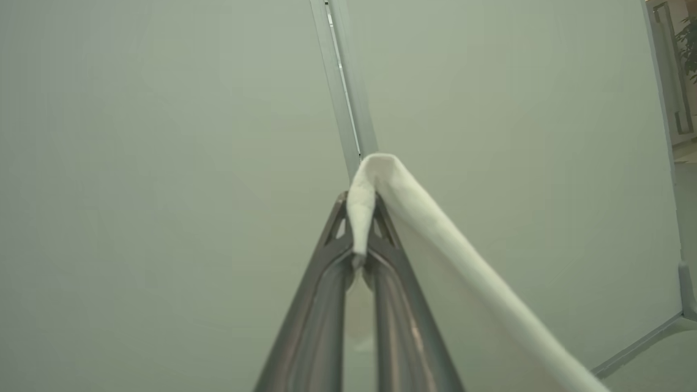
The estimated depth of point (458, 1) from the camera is 65.2 centimetres.
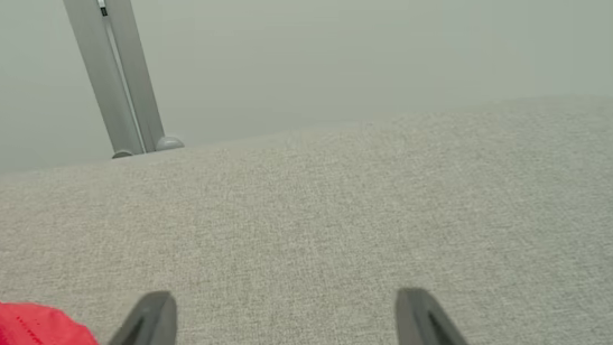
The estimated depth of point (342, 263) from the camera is 25.9 centimetres.
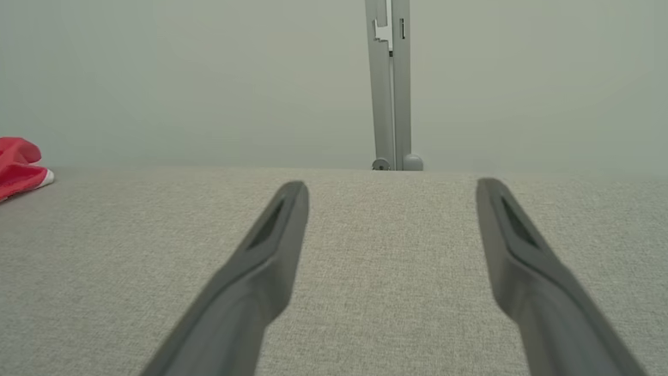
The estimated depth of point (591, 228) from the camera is 35.1 centimetres.
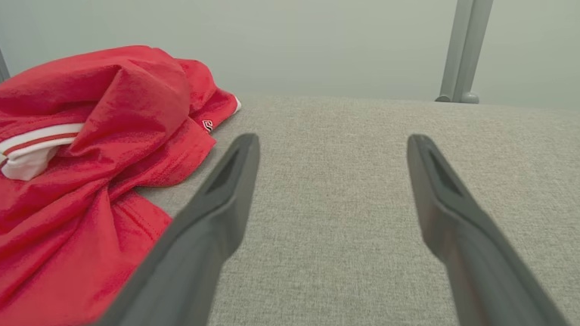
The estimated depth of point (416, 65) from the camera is 74.1 centimetres.
